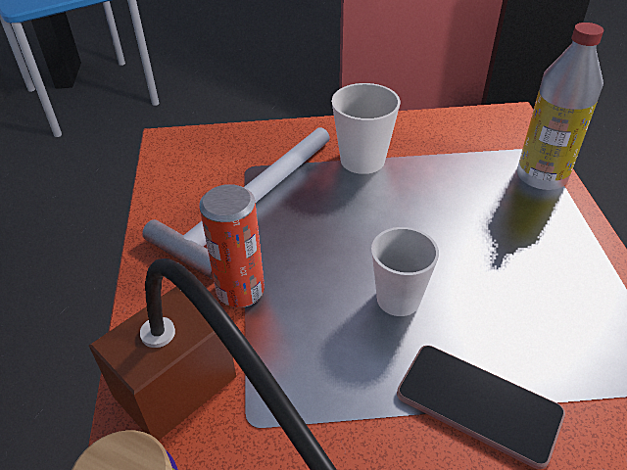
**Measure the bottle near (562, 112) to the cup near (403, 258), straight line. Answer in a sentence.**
The vector from the bottle near (562, 112) to the cup near (403, 258) has a length of 0.263 metres.

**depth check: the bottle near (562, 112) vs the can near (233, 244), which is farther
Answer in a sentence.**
In terms of distance to the camera, between the bottle near (562, 112) and the can near (233, 244) the larger belongs to the bottle.

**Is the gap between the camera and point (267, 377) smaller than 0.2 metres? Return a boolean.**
false

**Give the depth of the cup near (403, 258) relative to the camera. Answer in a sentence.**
The estimated depth of the cup near (403, 258) from the camera is 0.641 metres.

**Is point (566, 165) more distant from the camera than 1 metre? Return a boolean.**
false

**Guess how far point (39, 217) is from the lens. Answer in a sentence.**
The depth of point (39, 217) is 1.877 metres.

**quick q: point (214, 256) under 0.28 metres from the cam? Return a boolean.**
false

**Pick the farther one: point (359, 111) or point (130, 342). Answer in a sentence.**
Of the two, point (359, 111) and point (130, 342), the farther is point (359, 111).

